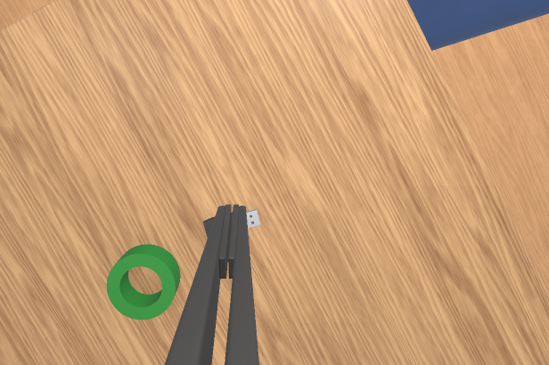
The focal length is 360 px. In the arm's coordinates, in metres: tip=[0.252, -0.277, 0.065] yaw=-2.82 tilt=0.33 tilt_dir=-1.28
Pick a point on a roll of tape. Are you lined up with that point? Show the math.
Roll of tape: pixel (132, 296)
Spot straight below the gripper: (241, 165)
Offset right in the image ≈ -0.085 m
Offset up in the image ≈ -0.101 m
Image right, in the arm's axes = (cos(yaw), sin(yaw)) = (cos(-2.82), sin(-2.82)) = (-0.949, -0.316)
Image up, in the arm's axes = (-sin(yaw), cos(yaw)) = (0.316, -0.949)
Move = offset right × image right + offset up × image up = -0.085 × (-0.949, -0.316) + (-0.101) × (0.316, -0.949) = (0.049, 0.123) m
Target = tip + move = (0.252, -0.277) + (0.049, 0.123) = (0.301, -0.154) m
Length of the move = √(0.049² + 0.123²) = 0.132 m
Lined up (within 0.02 m)? 0.132 ≥ 0.02, so no
